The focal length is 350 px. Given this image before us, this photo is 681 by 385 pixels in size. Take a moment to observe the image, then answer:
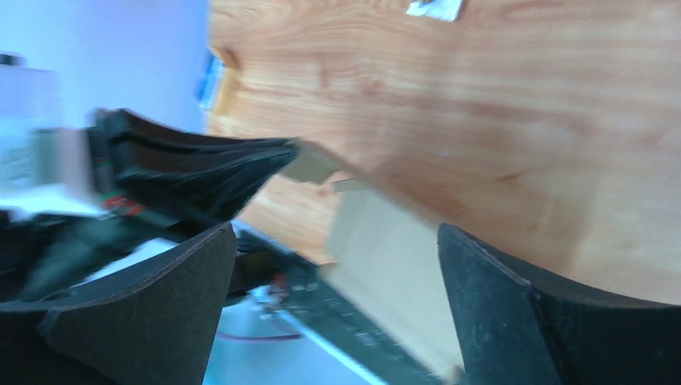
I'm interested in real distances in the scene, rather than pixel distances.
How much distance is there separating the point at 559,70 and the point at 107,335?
0.371 m

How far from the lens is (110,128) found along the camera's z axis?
0.197m

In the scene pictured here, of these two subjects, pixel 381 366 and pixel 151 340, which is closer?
pixel 151 340

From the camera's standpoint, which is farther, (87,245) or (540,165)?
(540,165)

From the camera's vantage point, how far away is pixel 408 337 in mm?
447

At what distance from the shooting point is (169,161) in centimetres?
20.8

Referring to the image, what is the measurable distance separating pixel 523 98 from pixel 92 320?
36.7cm

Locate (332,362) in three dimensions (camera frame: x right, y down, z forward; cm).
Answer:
(-0.7, 27.6, 54.8)

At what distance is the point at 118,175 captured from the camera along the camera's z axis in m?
0.186

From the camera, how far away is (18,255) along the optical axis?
0.200m

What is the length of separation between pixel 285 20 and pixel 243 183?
371 millimetres

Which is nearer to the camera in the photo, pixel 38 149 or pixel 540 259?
pixel 38 149

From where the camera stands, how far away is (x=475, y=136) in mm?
364

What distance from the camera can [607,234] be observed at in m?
0.301

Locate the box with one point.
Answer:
(386,265)

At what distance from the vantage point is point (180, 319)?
0.096m

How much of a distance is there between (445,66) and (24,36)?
0.615 metres

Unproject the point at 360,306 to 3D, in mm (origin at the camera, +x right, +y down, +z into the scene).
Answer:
(33, 168, 496)
